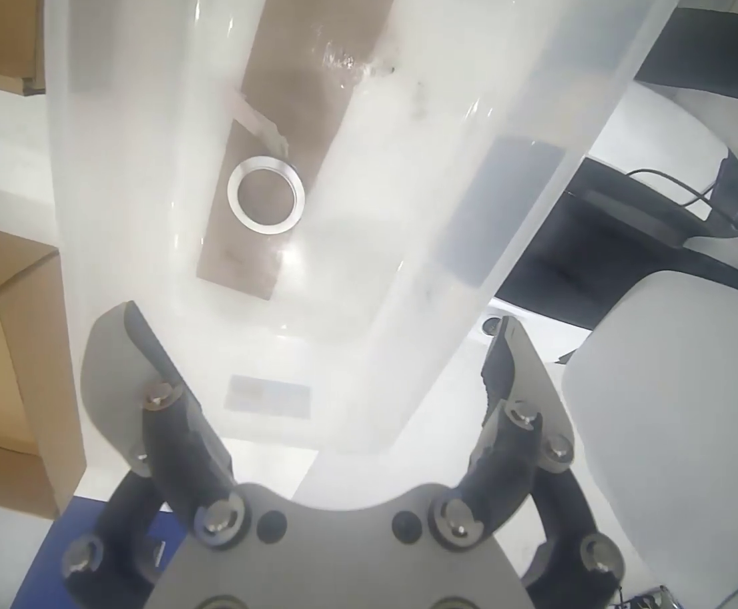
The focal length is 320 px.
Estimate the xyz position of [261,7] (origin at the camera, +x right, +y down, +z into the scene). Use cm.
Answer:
(-5.9, -16.5, 16.4)

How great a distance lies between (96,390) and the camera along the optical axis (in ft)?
0.25

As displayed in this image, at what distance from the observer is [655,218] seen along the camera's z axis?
66.4 centimetres

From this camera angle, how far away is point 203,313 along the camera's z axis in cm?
26.1

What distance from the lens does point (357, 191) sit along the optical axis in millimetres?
224

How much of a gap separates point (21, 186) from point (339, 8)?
0.796 ft

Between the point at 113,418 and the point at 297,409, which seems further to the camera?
the point at 297,409

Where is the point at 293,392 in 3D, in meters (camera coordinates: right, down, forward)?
(-0.058, 0.068, 0.241)

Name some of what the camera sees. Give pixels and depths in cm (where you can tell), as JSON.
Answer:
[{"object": "unreadable label", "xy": [269, 395], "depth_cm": 23.1}, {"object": "metal ring", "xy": [266, 195]}, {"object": "clear bin", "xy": [131, 121]}]

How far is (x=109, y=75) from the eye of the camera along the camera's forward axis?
0.17 metres

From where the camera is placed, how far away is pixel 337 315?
0.28 m

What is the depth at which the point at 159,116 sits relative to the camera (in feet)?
0.60

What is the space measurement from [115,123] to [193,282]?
4.63 inches

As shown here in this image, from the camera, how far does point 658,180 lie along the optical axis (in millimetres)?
618

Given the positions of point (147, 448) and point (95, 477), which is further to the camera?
point (95, 477)

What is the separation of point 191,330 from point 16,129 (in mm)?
182

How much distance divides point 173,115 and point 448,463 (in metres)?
1.76

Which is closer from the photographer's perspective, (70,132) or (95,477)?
(70,132)
